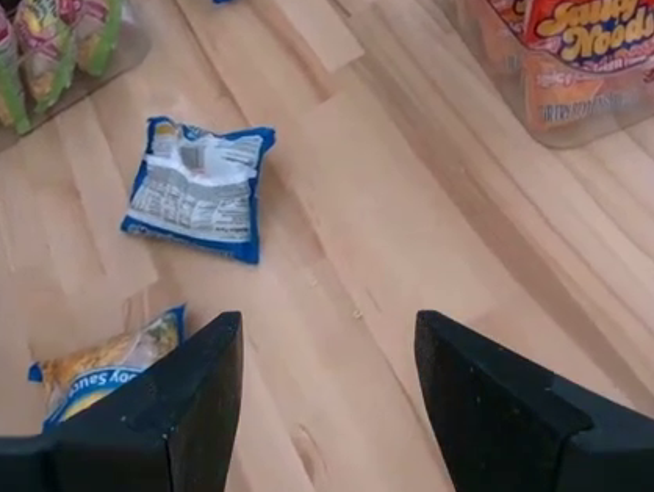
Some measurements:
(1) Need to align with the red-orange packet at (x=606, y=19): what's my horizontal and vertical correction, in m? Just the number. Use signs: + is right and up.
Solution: +0.218, +0.080
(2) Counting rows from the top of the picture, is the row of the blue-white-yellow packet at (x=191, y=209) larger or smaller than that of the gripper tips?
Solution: smaller
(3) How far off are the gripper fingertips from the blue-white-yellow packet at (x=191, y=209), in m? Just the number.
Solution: 0.342
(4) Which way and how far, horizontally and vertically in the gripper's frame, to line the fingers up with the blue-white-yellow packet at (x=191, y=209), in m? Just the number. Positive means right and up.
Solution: -0.093, -0.070
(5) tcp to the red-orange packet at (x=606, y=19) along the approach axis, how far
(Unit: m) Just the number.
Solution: 0.297
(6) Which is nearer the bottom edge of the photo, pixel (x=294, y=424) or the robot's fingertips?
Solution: pixel (x=294, y=424)
